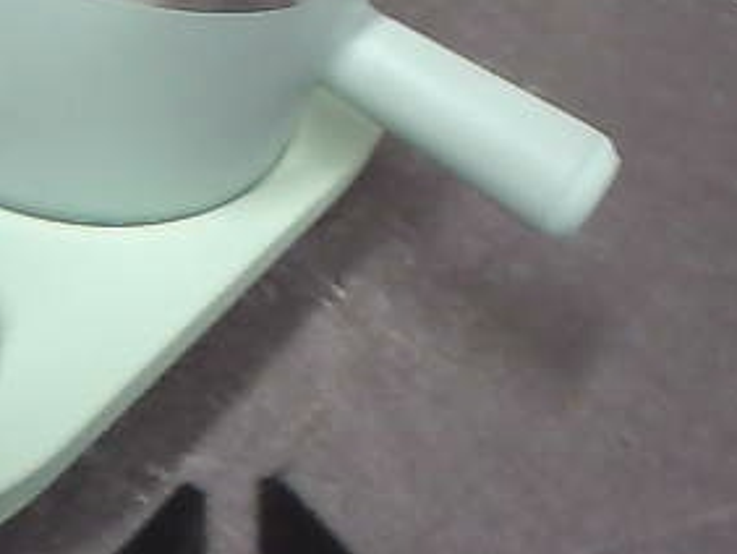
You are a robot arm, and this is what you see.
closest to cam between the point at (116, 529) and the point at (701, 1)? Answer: The point at (116, 529)
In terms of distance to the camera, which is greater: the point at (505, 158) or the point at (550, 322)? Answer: The point at (550, 322)
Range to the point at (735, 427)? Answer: Roughly 45.6 centimeters
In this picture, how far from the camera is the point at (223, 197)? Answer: Roughly 34.3 centimeters
